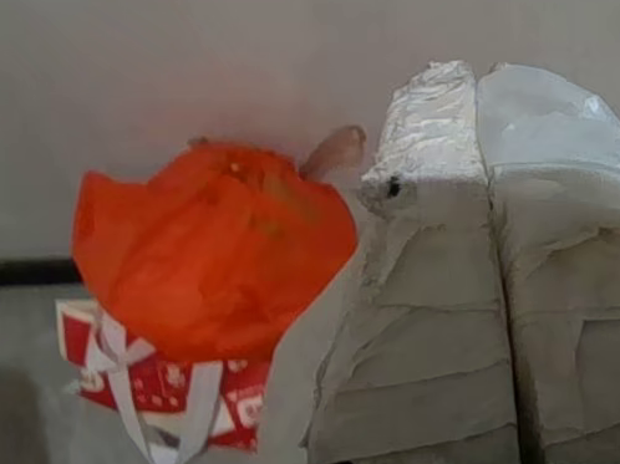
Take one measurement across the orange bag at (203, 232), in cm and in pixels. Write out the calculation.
Physical size ~ 19.2 cm
Opposite edges: (127, 329), (268, 152)
Apparent size = sqrt((268 - 127)**2 + (329 - 152)**2) = 226 px
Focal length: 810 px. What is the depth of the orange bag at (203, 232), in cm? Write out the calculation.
Distance = focal length * physical size / apparent size = 810 * 19.2 / 226 = 68.8 cm
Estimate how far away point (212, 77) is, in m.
0.72
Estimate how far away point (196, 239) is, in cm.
65.8
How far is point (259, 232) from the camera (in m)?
0.68
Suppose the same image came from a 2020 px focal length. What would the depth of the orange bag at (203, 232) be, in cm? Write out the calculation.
Distance = focal length * physical size / apparent size = 2020 * 19.2 / 226 = 171.6 cm
